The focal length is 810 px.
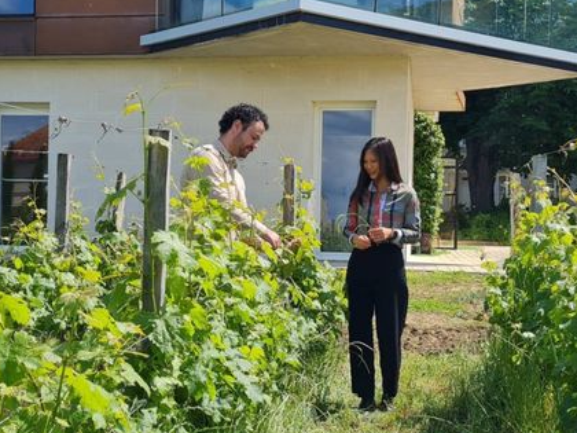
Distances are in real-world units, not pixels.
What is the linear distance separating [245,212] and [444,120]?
28493mm

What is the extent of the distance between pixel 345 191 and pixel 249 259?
28.2ft

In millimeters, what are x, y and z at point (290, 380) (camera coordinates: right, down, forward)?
(12, 906, 4509)

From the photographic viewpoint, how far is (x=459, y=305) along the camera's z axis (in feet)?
30.2

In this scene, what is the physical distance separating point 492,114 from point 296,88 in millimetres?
17850

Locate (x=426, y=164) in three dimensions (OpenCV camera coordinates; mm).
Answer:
(3078, -1164, 18094)

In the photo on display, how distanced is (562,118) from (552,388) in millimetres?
24937

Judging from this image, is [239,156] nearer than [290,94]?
Yes

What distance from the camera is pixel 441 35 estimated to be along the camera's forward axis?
1134cm

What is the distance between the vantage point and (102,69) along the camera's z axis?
42.3 ft

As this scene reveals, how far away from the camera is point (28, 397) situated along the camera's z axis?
2.18 meters

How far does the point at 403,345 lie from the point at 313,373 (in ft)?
7.00

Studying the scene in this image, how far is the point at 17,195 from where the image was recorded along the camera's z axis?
44.4 feet

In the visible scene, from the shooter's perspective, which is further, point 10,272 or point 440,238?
point 440,238

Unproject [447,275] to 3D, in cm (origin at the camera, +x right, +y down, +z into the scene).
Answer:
(251, 93, 1284)

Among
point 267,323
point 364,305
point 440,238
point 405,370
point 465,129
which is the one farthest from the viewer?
point 465,129

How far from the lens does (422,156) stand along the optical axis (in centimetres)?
1817

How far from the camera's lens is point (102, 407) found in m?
2.11

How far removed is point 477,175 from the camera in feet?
104

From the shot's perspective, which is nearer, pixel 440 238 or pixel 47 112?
pixel 47 112

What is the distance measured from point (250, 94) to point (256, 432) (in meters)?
9.53

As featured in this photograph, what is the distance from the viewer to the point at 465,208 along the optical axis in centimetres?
3151

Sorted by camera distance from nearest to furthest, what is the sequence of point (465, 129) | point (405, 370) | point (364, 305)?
point (364, 305), point (405, 370), point (465, 129)
